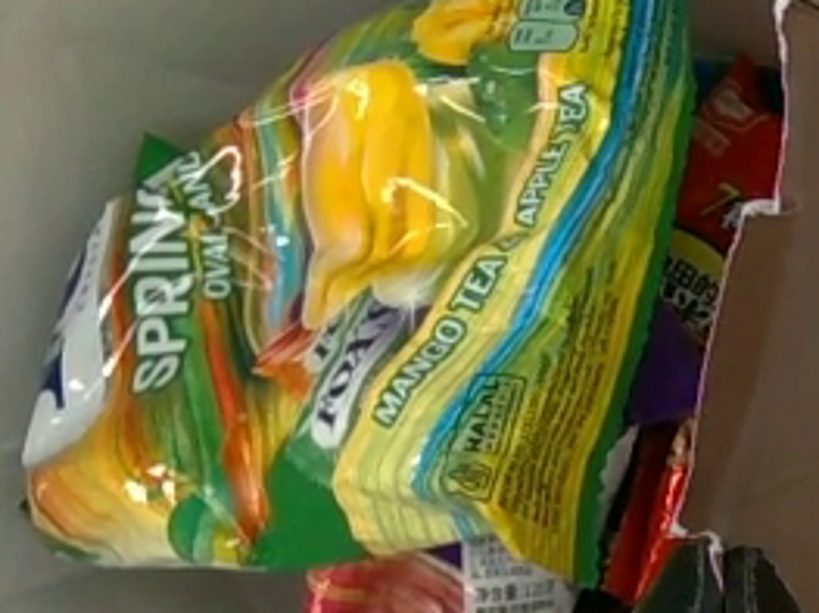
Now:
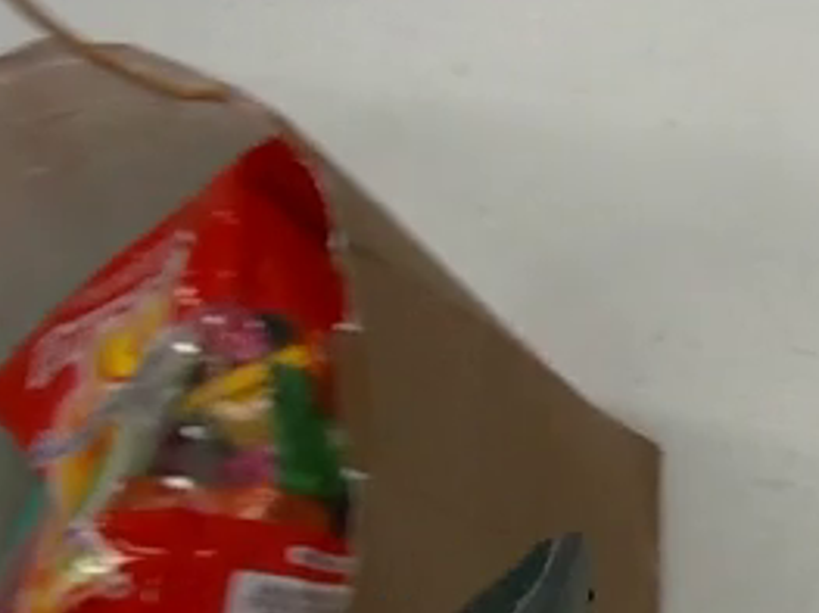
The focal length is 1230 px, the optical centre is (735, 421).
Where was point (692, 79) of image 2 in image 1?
out of view
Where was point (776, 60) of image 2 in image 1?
out of view
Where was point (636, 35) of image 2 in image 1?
out of view
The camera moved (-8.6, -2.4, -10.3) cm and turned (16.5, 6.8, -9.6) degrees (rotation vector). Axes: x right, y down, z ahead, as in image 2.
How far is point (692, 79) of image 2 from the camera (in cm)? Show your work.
Match in image 1: out of view, so can't triangulate
Estimated depth ≈ 54.7 cm
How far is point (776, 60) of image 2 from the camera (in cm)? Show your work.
Match in image 1: out of view, so can't triangulate
Estimated depth ≈ 54.3 cm
